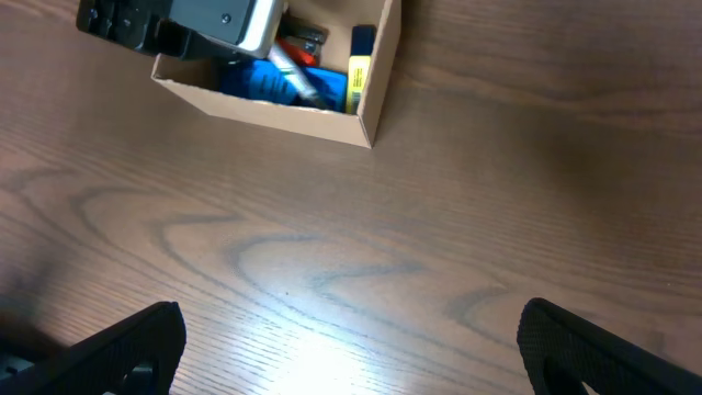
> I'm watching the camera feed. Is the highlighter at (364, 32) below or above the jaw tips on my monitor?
Above.
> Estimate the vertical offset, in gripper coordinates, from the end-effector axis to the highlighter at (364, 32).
Up by 7.3 centimetres.
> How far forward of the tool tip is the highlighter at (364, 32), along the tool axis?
33.9 centimetres.
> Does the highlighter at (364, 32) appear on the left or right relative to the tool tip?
Right.
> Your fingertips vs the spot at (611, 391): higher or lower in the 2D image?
Higher.
